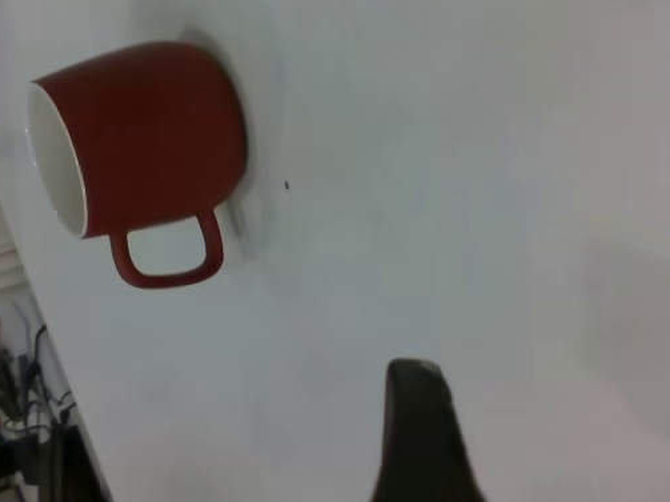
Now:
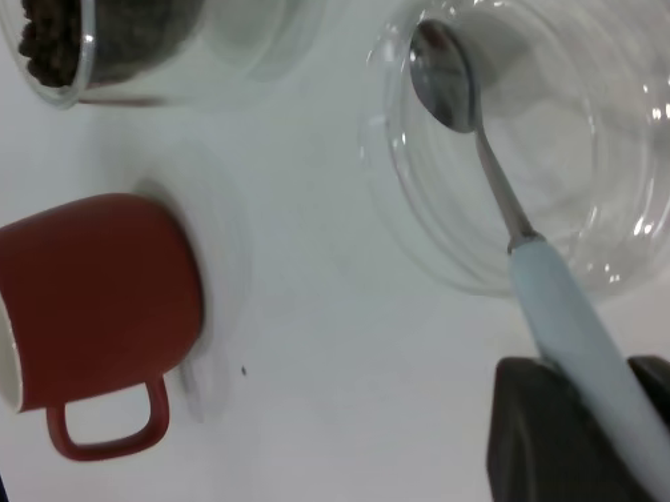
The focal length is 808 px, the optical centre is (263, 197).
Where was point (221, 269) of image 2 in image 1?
[259, 92]
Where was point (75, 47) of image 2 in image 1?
out of view
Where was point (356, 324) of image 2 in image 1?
[381, 88]
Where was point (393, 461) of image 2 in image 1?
[424, 211]
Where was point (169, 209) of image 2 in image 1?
[208, 53]
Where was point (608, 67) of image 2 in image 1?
out of view
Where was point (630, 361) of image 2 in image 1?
on the gripper
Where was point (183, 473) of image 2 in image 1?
[242, 319]
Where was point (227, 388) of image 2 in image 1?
[273, 211]
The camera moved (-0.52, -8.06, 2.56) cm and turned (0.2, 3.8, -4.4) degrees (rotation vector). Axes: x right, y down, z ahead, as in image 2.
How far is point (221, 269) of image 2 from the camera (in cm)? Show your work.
Same point in image 1: (259, 92)
Lens distortion: small
Without the rotation = (259, 92) rotated by (-0.2, -3.8, 4.4) degrees = (213, 93)
Shift in y = 93 - 269 = -176 px
Pixels from centre = 93 - 197 = -104 px
Depth = (focal length · move down - pixels from centre · move ahead) / shift = (808 · (-8.06) - (-104) · 2.56) / (-176) = (-6512.48 - (-266.24)) / (-176) = -6246.24 / (-176) = 35.5 cm
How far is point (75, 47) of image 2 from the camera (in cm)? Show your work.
Same point in image 1: out of view, so can't triangulate
Depth ≈ 24.4 cm
